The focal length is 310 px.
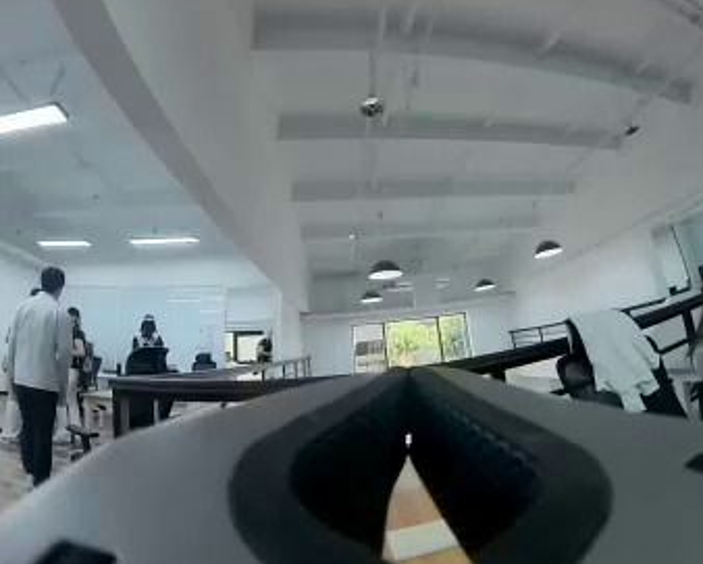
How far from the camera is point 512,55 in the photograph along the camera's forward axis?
89.74 inches

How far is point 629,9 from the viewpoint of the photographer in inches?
59.96

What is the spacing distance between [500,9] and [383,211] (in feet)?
12.39

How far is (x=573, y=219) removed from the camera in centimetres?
489.4

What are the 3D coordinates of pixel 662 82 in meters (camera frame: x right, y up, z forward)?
(3.977, 2.379, 2.278)

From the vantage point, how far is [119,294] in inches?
201.64

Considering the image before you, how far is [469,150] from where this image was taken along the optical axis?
155.03 inches

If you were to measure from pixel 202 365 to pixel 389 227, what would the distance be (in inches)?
155.19

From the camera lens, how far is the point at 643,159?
3.70 m

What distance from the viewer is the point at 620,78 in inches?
91.80

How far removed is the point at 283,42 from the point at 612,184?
5.75 m

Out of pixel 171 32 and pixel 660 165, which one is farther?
pixel 660 165

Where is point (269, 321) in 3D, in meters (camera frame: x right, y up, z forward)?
(-1.397, -0.690, 5.463)

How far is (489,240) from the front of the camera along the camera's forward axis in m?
5.87

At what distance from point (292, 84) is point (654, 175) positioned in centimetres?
585.1

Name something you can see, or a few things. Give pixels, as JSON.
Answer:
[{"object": "case", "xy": [414, 540]}]

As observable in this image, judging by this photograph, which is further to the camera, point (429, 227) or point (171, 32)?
point (429, 227)
